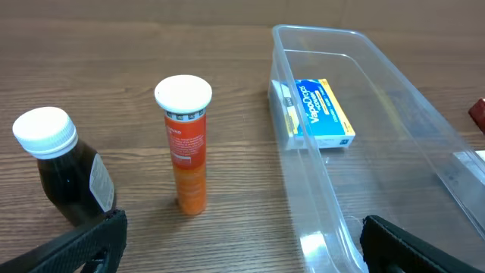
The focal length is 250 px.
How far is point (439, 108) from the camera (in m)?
0.409
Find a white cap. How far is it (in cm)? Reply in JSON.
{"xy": [44, 128], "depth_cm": 14.9}
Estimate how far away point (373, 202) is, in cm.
26.6
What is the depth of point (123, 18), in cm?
53.9
